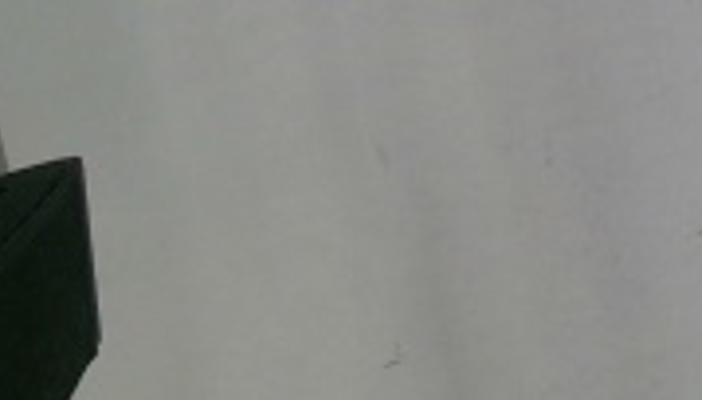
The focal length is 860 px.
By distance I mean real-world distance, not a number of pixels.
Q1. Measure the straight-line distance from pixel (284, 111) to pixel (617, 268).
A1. Straight line: 11.6 cm.

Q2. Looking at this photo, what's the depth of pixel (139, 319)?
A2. About 27.0 cm from the camera.

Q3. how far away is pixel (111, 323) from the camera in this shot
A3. Pixel (111, 323) sits about 27.0 cm away.

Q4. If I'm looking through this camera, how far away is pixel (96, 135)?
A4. 26.7 cm.

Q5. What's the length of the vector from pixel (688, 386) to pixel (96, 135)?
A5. It comes to 20.3 cm.

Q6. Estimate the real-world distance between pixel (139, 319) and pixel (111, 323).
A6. That's roughly 0.9 cm.

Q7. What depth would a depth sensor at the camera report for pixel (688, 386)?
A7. Close to 27.2 cm.

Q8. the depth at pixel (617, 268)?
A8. About 27.0 cm.

